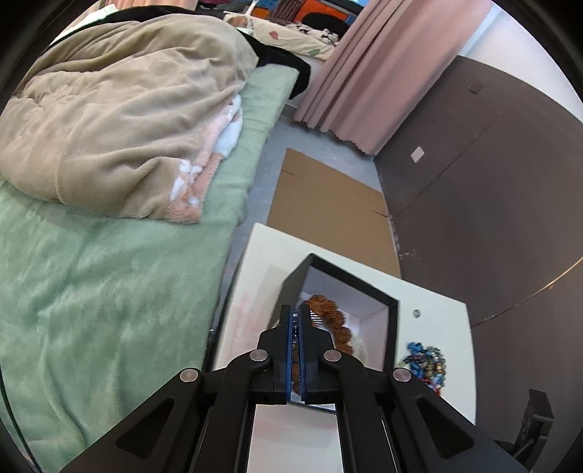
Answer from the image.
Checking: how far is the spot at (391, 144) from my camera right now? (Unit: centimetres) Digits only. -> 139.9
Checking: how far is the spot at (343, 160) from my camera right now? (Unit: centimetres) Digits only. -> 138.4
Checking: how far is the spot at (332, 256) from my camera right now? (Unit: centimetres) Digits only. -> 27.3
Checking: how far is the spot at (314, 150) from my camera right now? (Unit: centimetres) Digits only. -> 129.8
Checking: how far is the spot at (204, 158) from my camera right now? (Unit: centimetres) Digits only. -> 25.0
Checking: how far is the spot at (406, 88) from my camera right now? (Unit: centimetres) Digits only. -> 101.7
